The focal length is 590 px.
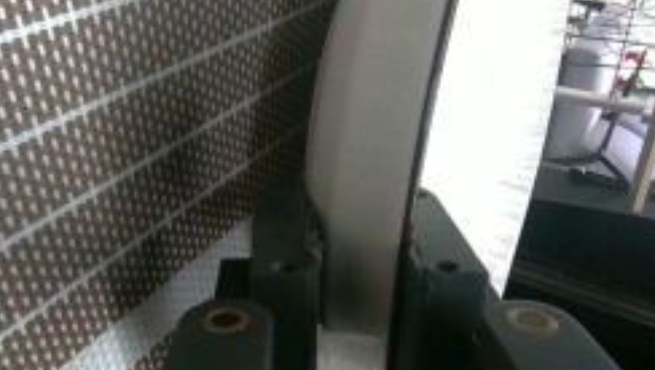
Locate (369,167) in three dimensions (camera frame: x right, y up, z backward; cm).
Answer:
(0.6, 0.3, -8.7)

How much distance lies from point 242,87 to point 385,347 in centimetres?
5.5

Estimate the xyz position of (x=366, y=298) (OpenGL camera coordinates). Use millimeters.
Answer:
(6, -17, -89)

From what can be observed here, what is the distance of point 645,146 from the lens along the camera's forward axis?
1307 millimetres

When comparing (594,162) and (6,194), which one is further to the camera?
(594,162)

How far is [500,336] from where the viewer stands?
0.230ft

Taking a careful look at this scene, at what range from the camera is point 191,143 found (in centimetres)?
10.3

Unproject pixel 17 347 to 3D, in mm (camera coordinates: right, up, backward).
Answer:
(-45, -24, -81)

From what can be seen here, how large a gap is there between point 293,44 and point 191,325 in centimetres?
7.2

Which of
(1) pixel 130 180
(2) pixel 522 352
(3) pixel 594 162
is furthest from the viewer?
(3) pixel 594 162

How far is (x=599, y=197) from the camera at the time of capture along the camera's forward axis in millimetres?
1554

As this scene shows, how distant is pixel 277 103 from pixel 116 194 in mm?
44

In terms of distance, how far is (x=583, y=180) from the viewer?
166.5 centimetres

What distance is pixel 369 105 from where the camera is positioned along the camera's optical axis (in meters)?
0.086

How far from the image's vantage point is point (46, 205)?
79mm

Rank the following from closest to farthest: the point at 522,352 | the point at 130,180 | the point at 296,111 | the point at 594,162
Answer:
the point at 522,352
the point at 130,180
the point at 296,111
the point at 594,162

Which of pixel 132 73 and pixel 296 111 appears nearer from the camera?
pixel 132 73

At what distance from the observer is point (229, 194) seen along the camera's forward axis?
0.118 m

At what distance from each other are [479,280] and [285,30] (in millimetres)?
67

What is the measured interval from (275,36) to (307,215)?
0.140ft

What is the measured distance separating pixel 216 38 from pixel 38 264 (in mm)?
48

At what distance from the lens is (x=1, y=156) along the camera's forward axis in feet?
0.235

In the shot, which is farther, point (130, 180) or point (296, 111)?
point (296, 111)
